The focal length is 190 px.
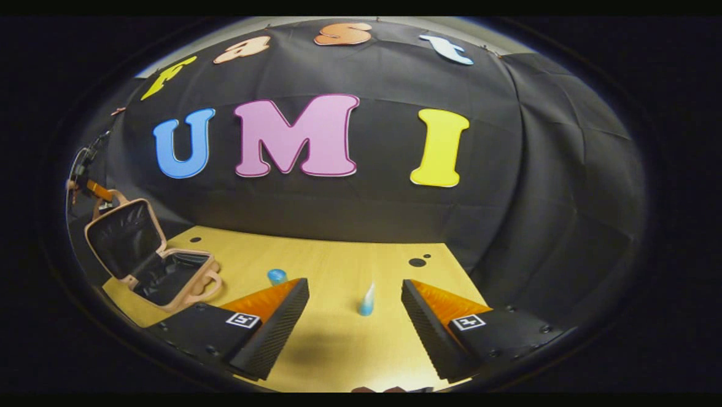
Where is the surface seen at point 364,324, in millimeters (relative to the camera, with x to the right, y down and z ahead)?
(11, 285, 308)

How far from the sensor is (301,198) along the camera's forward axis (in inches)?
21.72

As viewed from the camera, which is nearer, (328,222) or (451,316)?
(451,316)

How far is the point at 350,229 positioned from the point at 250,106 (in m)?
0.57

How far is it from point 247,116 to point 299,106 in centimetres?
17.0

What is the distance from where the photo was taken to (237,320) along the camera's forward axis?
0.06 m

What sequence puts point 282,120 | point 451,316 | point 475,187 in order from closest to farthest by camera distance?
point 451,316 → point 282,120 → point 475,187

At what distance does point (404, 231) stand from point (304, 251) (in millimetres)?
352

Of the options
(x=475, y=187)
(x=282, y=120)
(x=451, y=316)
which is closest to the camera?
(x=451, y=316)

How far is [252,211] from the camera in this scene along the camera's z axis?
0.57 metres

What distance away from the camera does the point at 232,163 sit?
0.48m

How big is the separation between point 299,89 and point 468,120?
50.2cm

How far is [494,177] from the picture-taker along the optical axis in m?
0.51

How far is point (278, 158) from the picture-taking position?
48.0 cm

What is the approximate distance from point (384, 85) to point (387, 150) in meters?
0.23

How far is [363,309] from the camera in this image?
0.33 metres

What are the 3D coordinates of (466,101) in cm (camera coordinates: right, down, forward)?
(33.5, -37.6, 40.3)

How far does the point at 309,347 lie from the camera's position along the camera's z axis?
230mm

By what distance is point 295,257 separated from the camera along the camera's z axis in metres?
0.55

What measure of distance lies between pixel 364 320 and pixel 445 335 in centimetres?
34.2

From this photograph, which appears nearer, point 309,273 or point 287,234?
point 309,273

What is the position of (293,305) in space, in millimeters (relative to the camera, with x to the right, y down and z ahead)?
(-44, 76, 99)

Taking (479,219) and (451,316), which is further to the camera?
(479,219)
